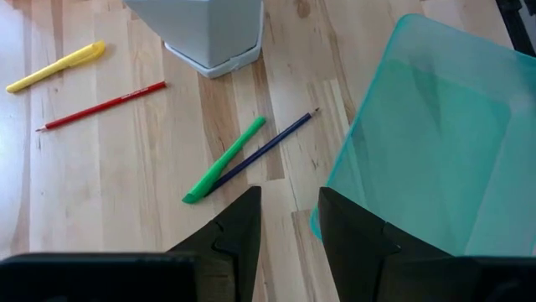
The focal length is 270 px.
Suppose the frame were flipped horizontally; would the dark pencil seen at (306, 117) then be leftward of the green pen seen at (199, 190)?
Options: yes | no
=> yes
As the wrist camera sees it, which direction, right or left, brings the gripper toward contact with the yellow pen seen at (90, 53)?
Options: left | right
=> left
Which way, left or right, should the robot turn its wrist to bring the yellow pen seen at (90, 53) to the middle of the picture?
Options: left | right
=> left
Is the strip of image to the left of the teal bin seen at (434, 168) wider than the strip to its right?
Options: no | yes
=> yes
